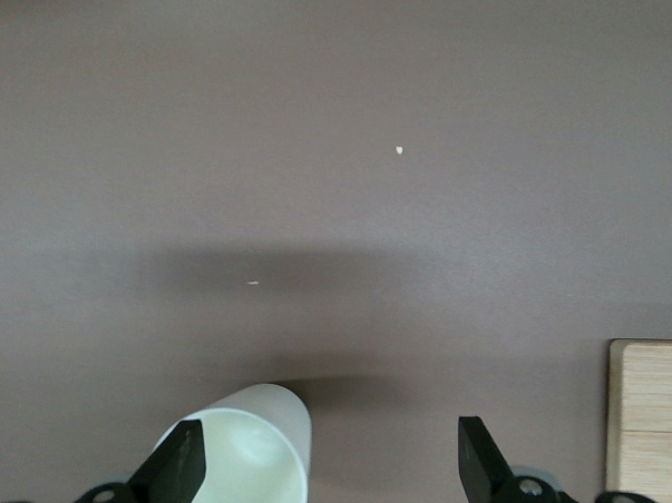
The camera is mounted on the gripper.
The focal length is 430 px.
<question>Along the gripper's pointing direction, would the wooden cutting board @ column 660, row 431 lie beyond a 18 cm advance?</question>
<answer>no</answer>
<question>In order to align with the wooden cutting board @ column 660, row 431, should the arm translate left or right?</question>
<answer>right</answer>
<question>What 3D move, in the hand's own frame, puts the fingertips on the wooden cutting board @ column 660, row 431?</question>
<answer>right 19.0 cm, down 4.7 cm, forward 8.3 cm</answer>
